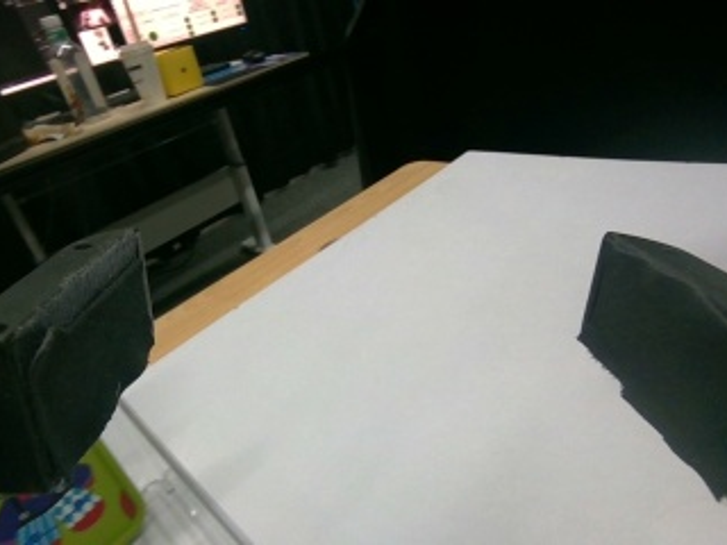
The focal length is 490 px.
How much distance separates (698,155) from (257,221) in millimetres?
1398

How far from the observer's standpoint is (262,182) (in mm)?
2407

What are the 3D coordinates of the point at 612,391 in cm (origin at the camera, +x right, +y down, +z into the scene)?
(14.4, 7.0, 29.6)

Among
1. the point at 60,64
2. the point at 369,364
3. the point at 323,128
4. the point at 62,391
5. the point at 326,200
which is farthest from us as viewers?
the point at 323,128

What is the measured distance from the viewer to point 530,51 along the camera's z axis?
3.372 feet

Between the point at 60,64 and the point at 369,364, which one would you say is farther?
the point at 60,64

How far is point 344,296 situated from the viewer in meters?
0.437

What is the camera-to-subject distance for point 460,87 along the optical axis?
122.0 cm

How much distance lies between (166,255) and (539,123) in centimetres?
161.4

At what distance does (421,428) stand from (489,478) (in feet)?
0.164

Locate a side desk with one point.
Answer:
(112,107)

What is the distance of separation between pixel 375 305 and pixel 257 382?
0.387ft

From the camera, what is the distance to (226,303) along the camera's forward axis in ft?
1.643

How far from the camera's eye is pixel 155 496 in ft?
0.941

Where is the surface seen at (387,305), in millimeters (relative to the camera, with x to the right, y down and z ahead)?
(19, 27, 414)

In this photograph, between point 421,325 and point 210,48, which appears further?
point 210,48

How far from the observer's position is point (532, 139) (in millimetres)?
1119

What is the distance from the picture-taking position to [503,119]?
1.159 meters
